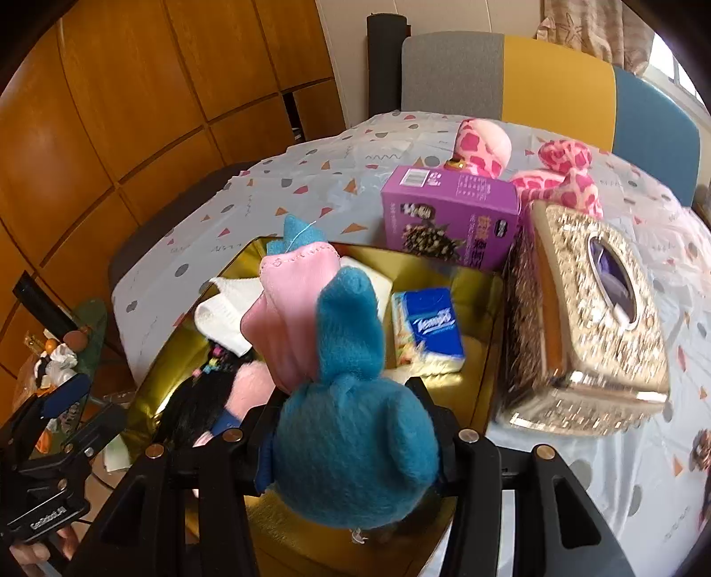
[request] How much depth separates the purple box @ (449, 218) from the surface at (133, 325)? No need to be exact.
[reply] 14cm
[request] How much is the distance from the surface at (385, 416) to the blue tissue pack @ (429, 329)? No need to be exact.
[reply] 15cm
[request] Need the farther of the surface at (333, 446) and the blue tissue pack @ (429, 329) from the camera.
[reply] the blue tissue pack @ (429, 329)
[request] Where along the depth axis is the pink spotted plush @ (485, 147), counting from the camera? No need to be exact.
[reply] 24cm
[request] By what amount is the surface at (349, 206) deeper than the surface at (385, 416)? No need to be exact.
[reply] 32cm
[request] Between the surface at (533, 211) and the surface at (210, 138), which is at greater depth?
[reply] the surface at (210, 138)
[request] Give the depth of the surface at (366, 442) relative to the camera. No need to be exact.
[reply] 7cm
[request] Based on this photo, what's the distance between the pink spotted plush @ (485, 147) and the purple box @ (449, 218)? No need to be exact.
[reply] 13cm
